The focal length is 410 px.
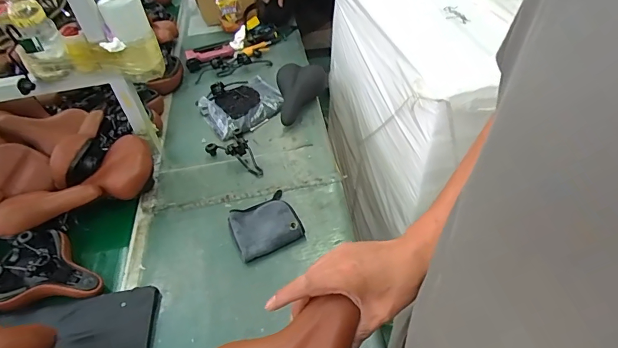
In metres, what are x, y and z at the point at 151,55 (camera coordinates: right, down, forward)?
(-0.400, -0.303, 1.039)

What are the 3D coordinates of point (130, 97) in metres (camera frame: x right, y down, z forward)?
(-0.485, -0.209, 1.109)

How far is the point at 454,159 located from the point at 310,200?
1.182 feet

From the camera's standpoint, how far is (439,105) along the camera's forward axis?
2.757ft

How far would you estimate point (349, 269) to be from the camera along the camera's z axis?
42.5 centimetres

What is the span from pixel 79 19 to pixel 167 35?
66.4 centimetres

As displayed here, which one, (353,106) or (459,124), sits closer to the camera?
(459,124)

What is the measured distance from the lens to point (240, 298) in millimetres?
860

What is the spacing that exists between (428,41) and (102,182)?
2.934ft

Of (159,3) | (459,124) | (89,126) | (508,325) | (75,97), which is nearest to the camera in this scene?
(508,325)

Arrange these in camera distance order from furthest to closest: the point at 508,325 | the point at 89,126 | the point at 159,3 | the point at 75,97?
the point at 159,3 → the point at 75,97 → the point at 89,126 → the point at 508,325

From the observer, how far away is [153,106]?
135.9 cm

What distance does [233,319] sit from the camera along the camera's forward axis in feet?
2.714

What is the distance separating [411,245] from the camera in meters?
0.440

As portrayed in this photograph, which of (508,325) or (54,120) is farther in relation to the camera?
(54,120)

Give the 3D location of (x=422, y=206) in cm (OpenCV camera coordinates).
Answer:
(28.6, 8.3, 102.8)

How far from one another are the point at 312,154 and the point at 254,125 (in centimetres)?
23.4

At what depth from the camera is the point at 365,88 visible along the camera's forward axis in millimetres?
1328

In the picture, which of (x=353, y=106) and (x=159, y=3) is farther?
(x=159, y=3)

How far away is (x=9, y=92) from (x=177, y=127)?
0.450 meters

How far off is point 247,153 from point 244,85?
36.6 cm

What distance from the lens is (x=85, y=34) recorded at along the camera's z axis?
103.2cm

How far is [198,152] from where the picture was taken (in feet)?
4.042
